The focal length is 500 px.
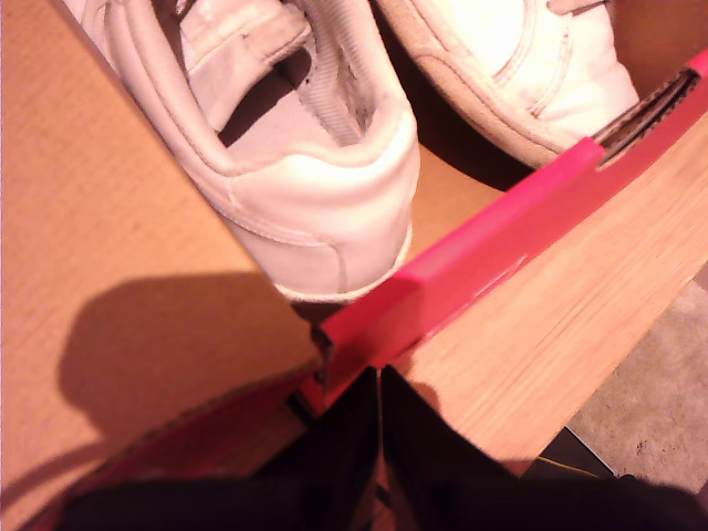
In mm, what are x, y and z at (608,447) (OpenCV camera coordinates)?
(510, 363, 1061)

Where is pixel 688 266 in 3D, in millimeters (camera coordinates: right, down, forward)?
(150, -5, 235)

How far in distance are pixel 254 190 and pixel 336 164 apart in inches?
0.93

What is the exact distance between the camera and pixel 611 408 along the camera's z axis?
1096 mm

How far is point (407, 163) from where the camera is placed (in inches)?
5.66

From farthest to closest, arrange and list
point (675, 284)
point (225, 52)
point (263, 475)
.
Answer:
point (675, 284), point (225, 52), point (263, 475)

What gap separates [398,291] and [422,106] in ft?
0.59

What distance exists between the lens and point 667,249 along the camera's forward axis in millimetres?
237

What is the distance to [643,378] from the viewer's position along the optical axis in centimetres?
113.0

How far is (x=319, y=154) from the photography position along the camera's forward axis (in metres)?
0.13

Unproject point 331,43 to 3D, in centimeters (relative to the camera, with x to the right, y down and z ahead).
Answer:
(-1.3, -8.8, 19.1)

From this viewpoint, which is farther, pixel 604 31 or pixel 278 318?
pixel 604 31

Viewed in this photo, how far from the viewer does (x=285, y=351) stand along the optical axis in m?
0.09

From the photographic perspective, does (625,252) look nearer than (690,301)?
Yes

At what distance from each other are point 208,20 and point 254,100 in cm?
3.7

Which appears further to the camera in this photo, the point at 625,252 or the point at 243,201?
the point at 625,252

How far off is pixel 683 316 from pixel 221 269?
4.419ft

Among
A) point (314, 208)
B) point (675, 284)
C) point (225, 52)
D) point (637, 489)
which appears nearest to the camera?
point (637, 489)

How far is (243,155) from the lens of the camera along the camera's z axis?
8.52 inches

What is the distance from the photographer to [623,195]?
247mm

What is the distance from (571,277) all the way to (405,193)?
11.3 cm

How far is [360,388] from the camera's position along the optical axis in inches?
4.49

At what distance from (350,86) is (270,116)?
52 mm
